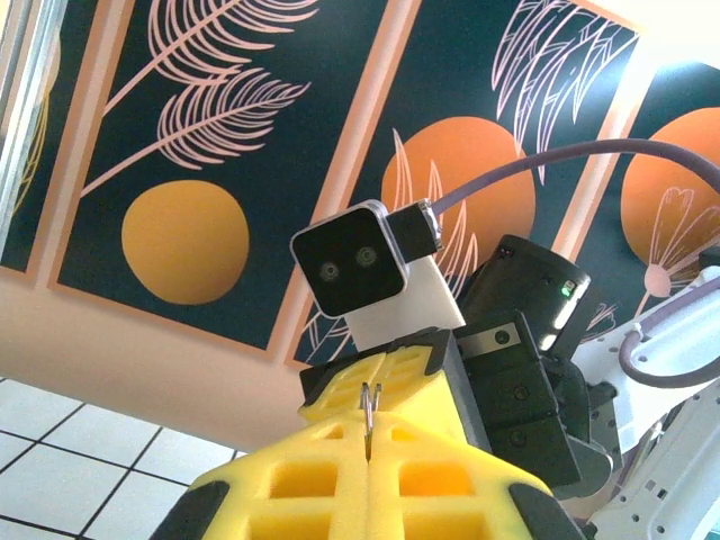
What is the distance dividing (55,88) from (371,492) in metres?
0.712

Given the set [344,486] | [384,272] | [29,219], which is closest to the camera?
[344,486]

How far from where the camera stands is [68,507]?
0.406 m

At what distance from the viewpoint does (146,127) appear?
0.600 metres

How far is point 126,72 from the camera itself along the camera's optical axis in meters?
0.586

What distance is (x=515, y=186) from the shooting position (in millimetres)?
648

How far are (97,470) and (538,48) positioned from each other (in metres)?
0.755

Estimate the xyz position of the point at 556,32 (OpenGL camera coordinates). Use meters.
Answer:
(0.276, 0.335, -0.614)

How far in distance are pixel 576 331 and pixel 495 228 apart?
0.417m

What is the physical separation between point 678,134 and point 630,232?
0.157 m

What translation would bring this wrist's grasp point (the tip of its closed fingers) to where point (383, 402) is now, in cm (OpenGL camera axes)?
(0.6, -0.2, -3.0)

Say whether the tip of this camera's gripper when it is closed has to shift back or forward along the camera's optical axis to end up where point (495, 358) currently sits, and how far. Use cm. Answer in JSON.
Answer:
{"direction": "forward", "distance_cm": 8.7}

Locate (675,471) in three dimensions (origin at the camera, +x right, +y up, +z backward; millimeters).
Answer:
(265, -166, -368)

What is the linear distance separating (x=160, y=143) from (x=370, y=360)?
0.552 m

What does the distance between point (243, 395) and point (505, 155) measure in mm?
521

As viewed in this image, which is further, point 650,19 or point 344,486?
point 650,19

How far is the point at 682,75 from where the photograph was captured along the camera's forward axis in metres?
0.639

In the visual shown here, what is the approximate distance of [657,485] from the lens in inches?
14.70

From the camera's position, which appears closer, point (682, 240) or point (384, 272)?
point (384, 272)

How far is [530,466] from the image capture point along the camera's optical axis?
0.164 m

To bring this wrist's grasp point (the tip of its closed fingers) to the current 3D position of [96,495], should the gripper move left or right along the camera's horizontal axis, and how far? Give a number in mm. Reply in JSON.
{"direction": "left", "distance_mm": 258}

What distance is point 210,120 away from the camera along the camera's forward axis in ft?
1.983

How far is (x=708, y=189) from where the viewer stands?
0.671m

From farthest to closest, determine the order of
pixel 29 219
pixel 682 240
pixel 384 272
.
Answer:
pixel 682 240 → pixel 29 219 → pixel 384 272

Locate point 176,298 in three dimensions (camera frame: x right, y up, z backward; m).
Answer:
(-0.262, -0.038, -0.640)

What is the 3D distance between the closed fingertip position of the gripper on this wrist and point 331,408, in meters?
0.046

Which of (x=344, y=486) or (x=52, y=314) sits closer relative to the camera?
(x=344, y=486)
